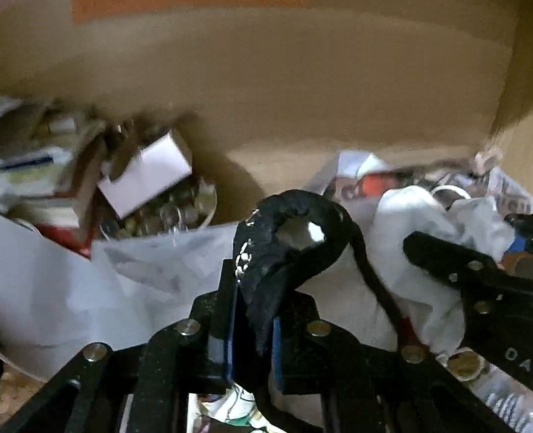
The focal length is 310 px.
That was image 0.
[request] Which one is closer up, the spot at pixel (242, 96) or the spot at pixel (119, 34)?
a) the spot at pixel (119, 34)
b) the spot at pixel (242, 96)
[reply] a
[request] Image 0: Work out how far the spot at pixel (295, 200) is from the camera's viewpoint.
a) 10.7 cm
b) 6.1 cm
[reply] a
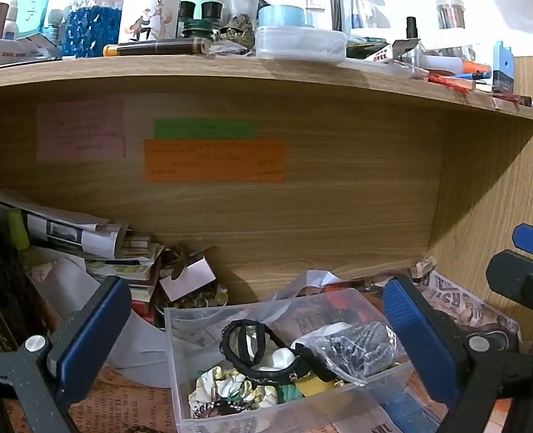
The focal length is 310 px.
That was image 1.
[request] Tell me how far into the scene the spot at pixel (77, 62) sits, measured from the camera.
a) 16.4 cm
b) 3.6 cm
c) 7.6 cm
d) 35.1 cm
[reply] a
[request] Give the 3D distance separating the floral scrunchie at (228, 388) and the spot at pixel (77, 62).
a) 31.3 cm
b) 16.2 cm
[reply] a
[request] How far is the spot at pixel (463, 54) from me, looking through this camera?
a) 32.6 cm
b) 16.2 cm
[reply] a
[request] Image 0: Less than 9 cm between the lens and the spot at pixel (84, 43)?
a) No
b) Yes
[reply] a
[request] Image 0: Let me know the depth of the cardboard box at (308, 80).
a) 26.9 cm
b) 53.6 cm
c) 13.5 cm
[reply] a
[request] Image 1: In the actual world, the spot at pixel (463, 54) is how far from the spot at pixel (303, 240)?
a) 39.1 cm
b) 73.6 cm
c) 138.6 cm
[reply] a
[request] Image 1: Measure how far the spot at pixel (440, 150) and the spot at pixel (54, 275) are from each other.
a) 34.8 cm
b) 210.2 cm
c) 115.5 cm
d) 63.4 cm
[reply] d
